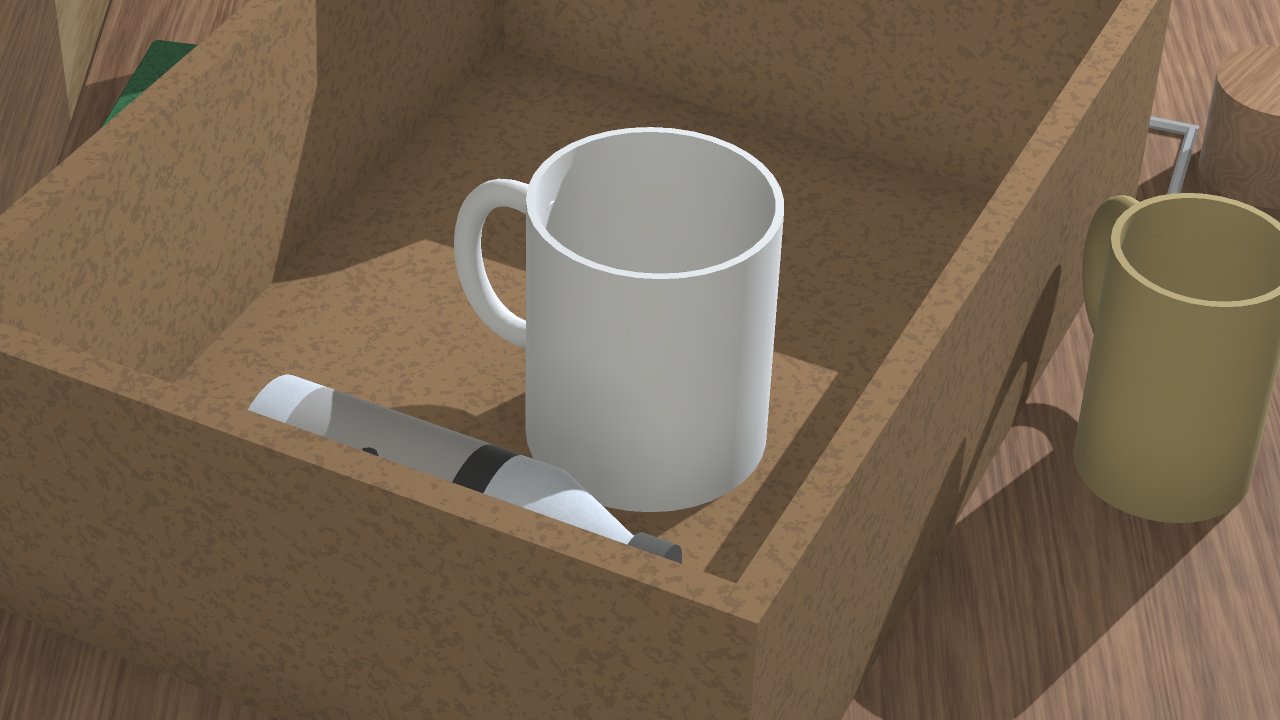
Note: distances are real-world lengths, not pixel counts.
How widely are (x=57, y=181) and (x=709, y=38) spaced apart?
1.094 ft

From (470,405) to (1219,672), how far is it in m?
0.29

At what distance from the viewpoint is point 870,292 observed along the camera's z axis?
3.428ft

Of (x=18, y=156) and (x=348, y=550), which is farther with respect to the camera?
(x=18, y=156)

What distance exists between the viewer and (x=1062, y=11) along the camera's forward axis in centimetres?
103.6

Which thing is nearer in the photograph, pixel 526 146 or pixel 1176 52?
pixel 526 146

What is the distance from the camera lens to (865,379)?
100.3 centimetres

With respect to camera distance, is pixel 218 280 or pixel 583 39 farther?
pixel 583 39

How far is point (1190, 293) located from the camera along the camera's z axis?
96.2cm

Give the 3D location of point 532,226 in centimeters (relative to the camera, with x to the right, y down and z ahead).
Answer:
(-3.7, -4.5, 89.8)

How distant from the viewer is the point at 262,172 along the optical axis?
3.294 ft

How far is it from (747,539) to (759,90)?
0.26 m

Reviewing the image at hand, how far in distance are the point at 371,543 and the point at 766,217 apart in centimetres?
21.4

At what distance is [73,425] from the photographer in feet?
2.70

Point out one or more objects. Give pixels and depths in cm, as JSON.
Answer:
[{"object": "mug", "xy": [1178, 353], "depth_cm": 90.2}]

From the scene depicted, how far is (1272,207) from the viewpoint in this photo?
3.615 ft

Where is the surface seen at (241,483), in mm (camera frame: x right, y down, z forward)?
(-121, 38, 802)

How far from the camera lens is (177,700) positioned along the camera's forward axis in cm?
86.9
